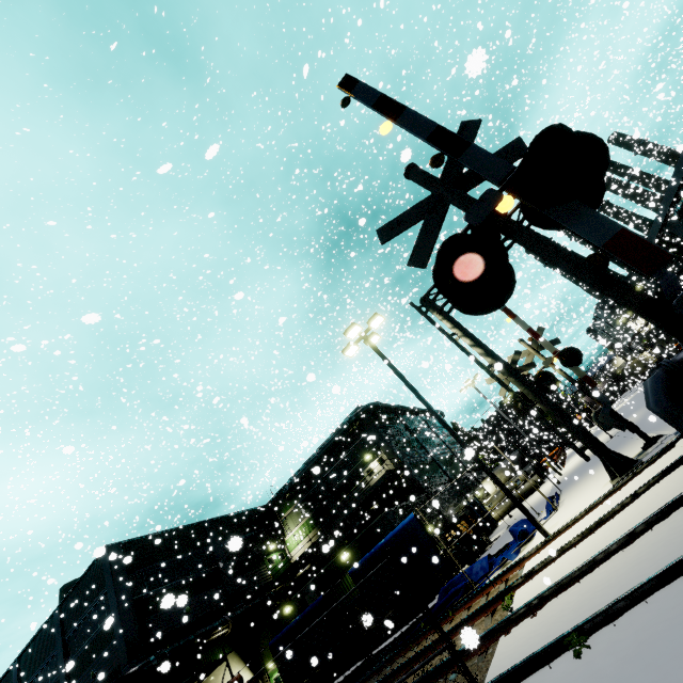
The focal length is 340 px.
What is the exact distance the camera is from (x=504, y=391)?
42.0ft

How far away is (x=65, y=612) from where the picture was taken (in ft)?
86.8

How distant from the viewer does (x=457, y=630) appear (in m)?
8.52

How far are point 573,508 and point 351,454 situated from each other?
79.1 ft

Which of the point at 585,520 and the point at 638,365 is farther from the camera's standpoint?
the point at 638,365

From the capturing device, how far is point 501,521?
30.8m

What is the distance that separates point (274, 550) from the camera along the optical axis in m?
34.4

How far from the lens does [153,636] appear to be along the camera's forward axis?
75.0ft

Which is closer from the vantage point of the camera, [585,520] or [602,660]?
[602,660]

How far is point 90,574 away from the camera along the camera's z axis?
25.7 meters

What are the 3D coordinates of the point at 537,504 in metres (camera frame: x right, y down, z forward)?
(12.40, 10.31, 21.62)

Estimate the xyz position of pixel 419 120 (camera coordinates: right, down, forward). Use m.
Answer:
(1.05, -2.96, 4.56)

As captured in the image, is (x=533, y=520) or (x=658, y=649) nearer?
(x=658, y=649)

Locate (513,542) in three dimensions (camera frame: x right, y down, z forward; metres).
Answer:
(7.62, 8.90, 15.10)

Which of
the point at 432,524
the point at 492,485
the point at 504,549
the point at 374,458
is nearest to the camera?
the point at 504,549

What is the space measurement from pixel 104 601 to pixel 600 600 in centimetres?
3185

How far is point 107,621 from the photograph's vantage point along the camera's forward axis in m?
7.35

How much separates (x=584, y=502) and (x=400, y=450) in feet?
74.1

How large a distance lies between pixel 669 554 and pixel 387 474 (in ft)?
81.3

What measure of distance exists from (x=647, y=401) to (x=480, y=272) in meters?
1.78

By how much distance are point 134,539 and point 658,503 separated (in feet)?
106

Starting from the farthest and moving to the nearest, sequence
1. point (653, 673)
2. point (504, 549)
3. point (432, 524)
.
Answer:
point (432, 524), point (504, 549), point (653, 673)

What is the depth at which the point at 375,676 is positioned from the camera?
37.6 ft
